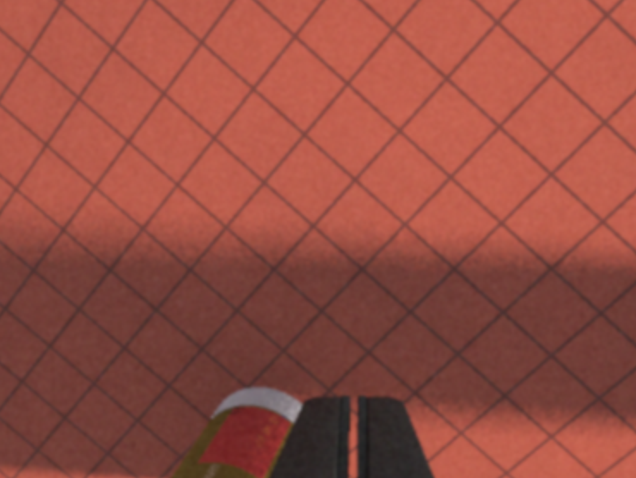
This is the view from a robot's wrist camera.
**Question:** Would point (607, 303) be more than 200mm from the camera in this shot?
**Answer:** Yes

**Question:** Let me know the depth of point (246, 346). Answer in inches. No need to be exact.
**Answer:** Roughly 14in

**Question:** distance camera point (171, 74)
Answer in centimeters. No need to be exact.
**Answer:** Roughly 32cm

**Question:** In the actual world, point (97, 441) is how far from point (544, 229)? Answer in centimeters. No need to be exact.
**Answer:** Roughly 23cm

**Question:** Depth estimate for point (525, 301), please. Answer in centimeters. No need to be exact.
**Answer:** Roughly 31cm

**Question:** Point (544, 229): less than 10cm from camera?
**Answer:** No

